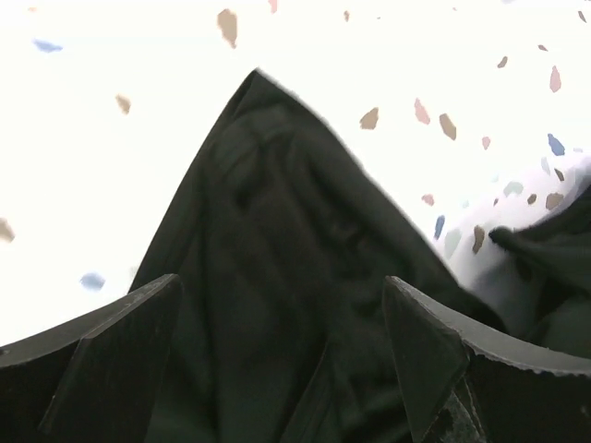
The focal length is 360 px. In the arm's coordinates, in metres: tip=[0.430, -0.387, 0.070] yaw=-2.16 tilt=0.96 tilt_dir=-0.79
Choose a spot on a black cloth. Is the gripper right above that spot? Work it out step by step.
Black cloth: at (282, 240)
Going straight down, the gripper lands at: (260, 277)
Offset right in the picture ≈ 0.011 m
Offset up in the picture ≈ 0.019 m
Picture right, in the arm's axes = (cos(yaw), sin(yaw)) = (cos(-2.16), sin(-2.16)) = (-0.556, -0.831)
Picture up, in the arm's axes = (-sin(yaw), cos(yaw)) = (0.831, -0.556)
Move = offset right * picture right + offset up * picture up = 0.011 * (-0.556, -0.831) + 0.019 * (0.831, -0.556) = (0.010, -0.020) m
Goal = tip + move = (0.430, -0.387) + (0.010, -0.020) = (0.440, -0.407) m
Length of the move = sqrt(0.010^2 + (-0.020)^2) = 0.022 m
Lined up (within 0.02 m)? 0.022 >= 0.02, so no
